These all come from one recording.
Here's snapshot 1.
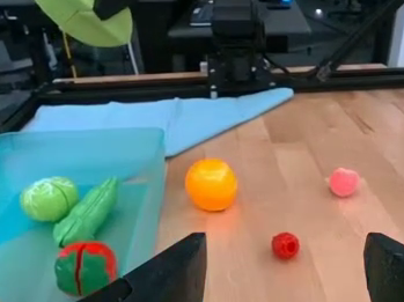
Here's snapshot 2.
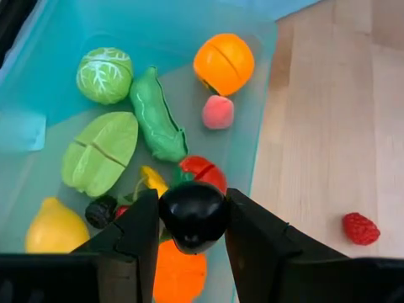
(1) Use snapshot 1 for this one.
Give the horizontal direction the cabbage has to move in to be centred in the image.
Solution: right
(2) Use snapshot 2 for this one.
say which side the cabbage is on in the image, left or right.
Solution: left
